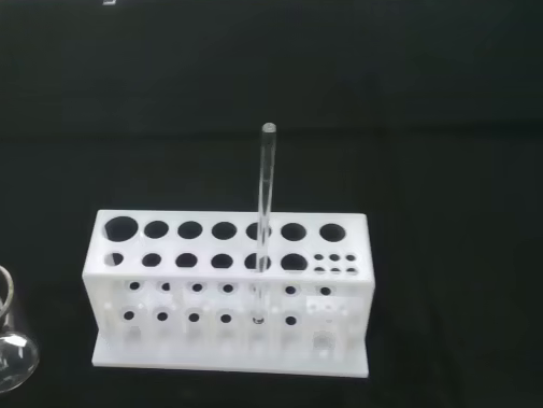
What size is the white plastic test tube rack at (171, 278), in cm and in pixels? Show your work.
True size ≈ 22.7 cm
Edge pixels: (85, 285), (371, 296)
Apparent size = √((371 − 85)² + (296 − 285)²) = 286 px
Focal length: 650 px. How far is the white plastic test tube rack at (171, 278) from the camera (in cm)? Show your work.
Depth = focal length × true size / apparent size = 650 × 22.7 / 286 = 51.6 cm
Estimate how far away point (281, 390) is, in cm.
53.7
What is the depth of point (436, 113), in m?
0.767
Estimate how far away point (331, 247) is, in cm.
52.3
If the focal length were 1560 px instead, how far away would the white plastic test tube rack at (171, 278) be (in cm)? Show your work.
Depth = focal length × true size / apparent size = 1560 × 22.7 / 286 = 123.8 cm
